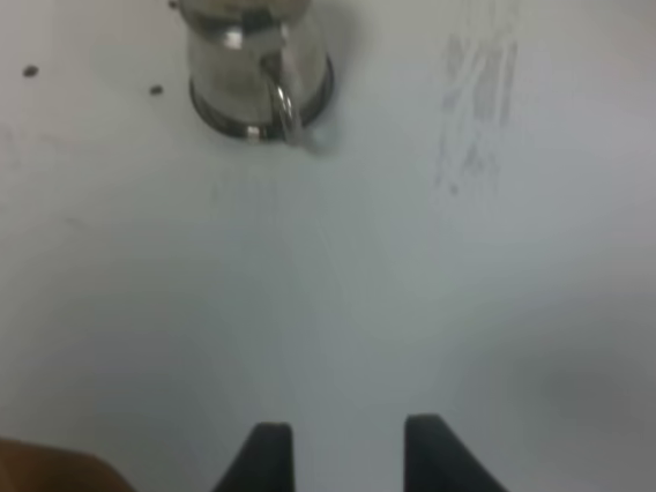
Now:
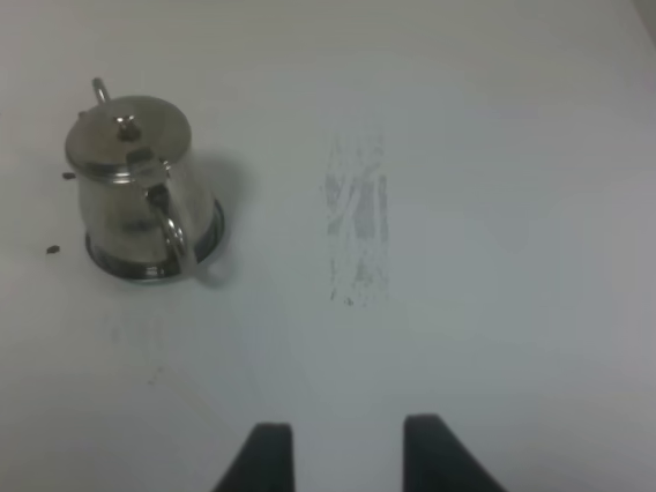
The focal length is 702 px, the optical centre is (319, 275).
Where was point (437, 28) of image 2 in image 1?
out of view
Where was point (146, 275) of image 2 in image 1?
[247, 133]
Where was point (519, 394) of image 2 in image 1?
[616, 316]
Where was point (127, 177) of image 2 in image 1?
[240, 40]
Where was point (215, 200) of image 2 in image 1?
[327, 56]
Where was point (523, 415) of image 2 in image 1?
[616, 339]
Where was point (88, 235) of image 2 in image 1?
[192, 81]
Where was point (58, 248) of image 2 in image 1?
[161, 89]
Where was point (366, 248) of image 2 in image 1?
[482, 131]
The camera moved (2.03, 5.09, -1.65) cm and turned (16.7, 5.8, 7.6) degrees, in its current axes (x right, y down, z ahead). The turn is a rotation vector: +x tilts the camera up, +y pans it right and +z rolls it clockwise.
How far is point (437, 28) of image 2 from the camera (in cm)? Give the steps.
Match in image 1: out of view, so can't triangulate
Depth ≈ 64.6 cm
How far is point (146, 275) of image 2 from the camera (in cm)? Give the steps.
Match in image 1: (247, 133)
Lens distortion: small
With the camera's turn undone = (247, 133) rotated by (-16.7, -5.8, -7.6) degrees = (171, 354)
Parallax in y = 354 - 275 = 79 px
Pixels from centre = 354 - 275 = 79 px
Depth = (focal length × move down - pixels from centre × move ahead) / parallax = (702 × 5.09 - 79 × (-1.65)) / 79 = (3573.18 - (-130.35)) / 79 = 3703.53 / 79 = 46.9 cm
